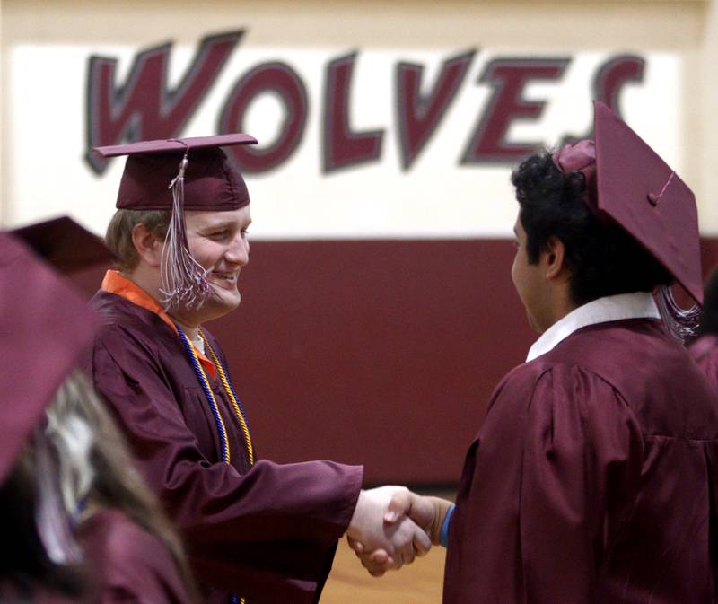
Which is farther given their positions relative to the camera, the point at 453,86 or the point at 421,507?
the point at 453,86

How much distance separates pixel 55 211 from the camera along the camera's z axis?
44.9 ft

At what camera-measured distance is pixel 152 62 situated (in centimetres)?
1381

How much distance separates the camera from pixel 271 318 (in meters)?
13.3

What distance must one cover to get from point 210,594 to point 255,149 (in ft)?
28.9

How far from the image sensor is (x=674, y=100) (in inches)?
576

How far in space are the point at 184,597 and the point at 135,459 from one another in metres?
2.35

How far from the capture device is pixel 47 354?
7.41ft

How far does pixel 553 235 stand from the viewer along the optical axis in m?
4.39

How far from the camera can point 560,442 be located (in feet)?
13.5

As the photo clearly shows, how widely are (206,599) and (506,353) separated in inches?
337

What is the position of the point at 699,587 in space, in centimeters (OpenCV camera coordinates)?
(59, 50, 423)

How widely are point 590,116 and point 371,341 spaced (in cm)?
208

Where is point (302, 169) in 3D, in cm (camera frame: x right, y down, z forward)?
(-33, -77, 1411)

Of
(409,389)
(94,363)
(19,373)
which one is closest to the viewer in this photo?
(19,373)

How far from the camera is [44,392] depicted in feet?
7.38

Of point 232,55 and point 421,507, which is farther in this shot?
point 232,55

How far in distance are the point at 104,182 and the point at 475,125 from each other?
223cm

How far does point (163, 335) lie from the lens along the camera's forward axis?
5395mm

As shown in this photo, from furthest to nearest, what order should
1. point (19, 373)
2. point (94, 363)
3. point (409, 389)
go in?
point (409, 389) > point (94, 363) > point (19, 373)

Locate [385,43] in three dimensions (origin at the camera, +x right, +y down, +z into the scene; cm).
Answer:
(15, -150, 1413)

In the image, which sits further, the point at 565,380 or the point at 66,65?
the point at 66,65

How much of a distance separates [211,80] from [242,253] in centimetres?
843
